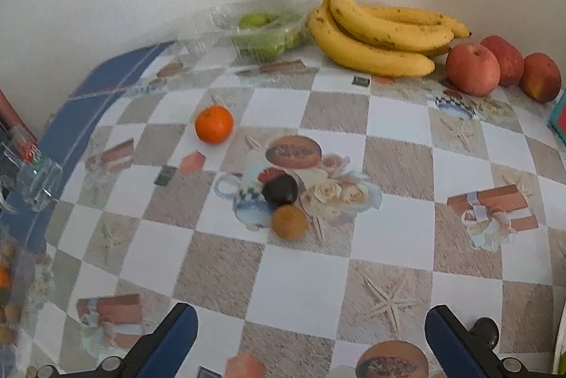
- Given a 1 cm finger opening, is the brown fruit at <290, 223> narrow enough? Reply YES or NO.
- NO
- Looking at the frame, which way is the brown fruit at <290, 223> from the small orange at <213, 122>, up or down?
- down
